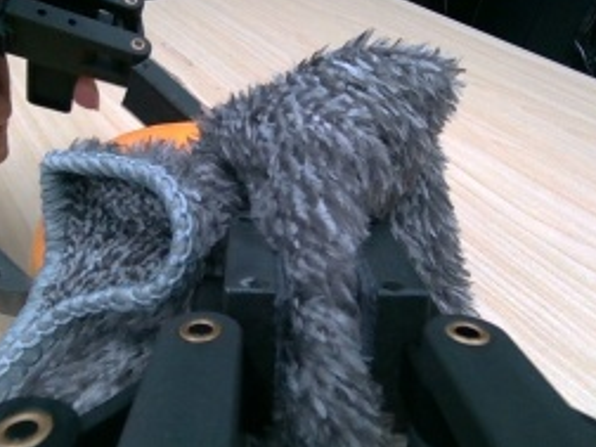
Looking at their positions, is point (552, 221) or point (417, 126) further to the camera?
point (552, 221)

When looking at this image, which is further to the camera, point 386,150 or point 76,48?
point 76,48

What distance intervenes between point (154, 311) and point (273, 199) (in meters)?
0.026

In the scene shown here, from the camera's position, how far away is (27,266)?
256 millimetres

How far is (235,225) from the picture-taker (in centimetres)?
8.3

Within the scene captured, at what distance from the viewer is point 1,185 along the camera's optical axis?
300 mm

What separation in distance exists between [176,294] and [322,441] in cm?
3.2

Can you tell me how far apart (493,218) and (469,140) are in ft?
0.290

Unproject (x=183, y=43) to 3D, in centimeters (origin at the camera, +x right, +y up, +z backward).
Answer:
(-11.0, 17.2, -47.8)

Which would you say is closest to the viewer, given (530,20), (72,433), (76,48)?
(72,433)

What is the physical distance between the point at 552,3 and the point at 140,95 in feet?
5.343

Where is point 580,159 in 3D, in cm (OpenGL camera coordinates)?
(20.1, 4.6, -38.5)

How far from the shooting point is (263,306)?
6.9 centimetres

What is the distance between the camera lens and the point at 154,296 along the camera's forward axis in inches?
3.18

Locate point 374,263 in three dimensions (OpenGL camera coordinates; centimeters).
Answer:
(1.1, -0.6, -7.9)

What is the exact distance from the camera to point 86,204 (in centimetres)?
9.1

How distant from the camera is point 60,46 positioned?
17.5 centimetres

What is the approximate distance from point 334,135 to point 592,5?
1753 mm

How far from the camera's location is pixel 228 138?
8.6cm

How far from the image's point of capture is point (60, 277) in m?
0.087

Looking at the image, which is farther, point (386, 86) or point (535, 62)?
point (535, 62)

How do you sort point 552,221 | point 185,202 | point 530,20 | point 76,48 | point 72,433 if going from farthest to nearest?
point 530,20, point 552,221, point 76,48, point 185,202, point 72,433

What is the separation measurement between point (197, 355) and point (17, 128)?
1.157ft
